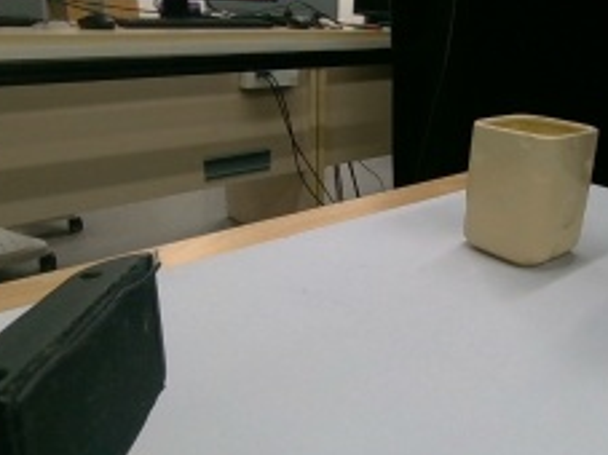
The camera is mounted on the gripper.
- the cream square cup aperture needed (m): 0.100
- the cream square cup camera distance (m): 0.438
